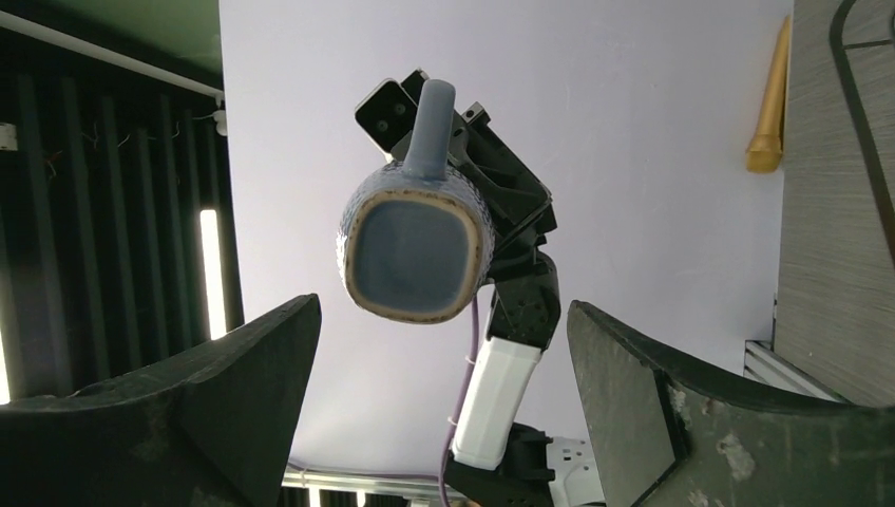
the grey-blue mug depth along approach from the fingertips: 10mm
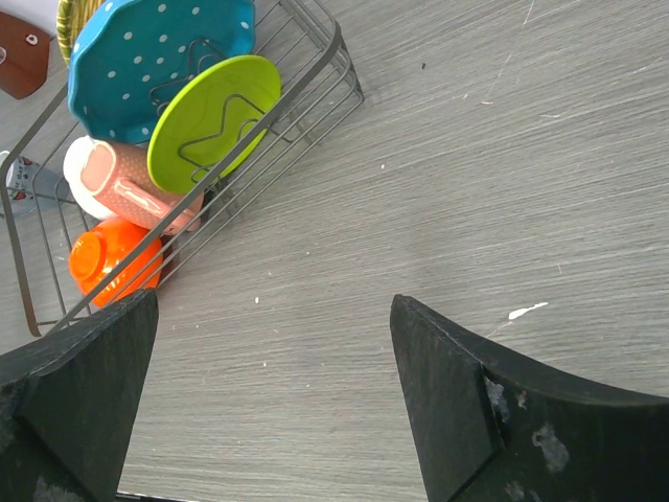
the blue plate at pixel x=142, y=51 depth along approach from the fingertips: 311mm
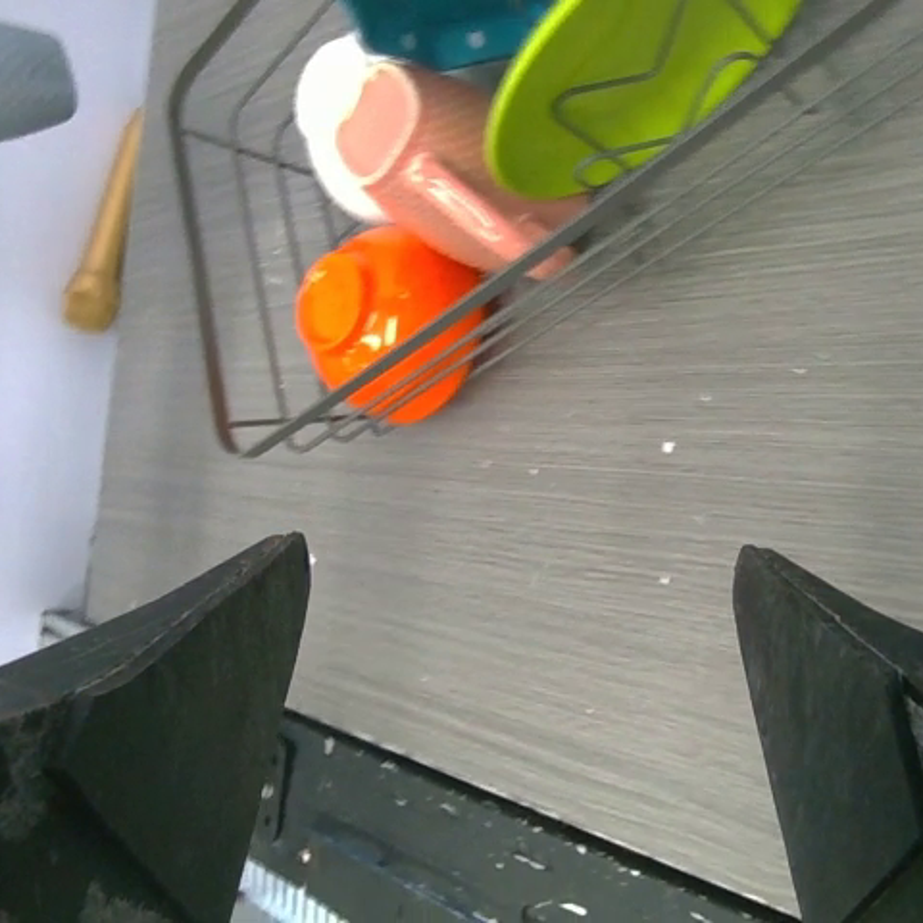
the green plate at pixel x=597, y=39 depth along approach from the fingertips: 220mm
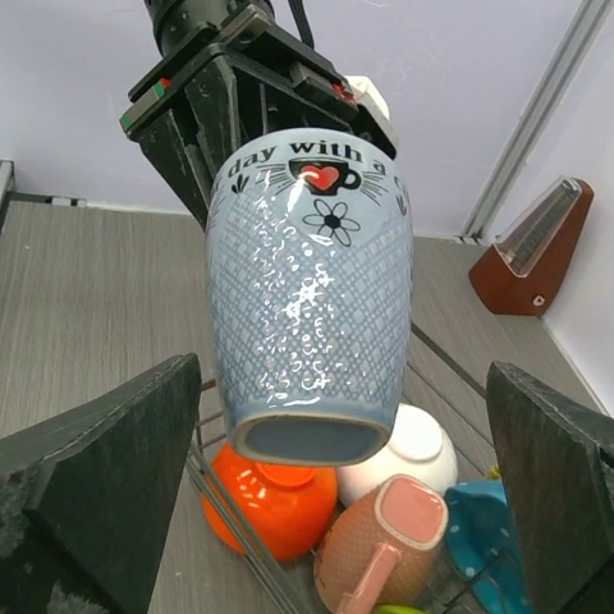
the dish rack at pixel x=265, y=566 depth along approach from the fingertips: 28mm
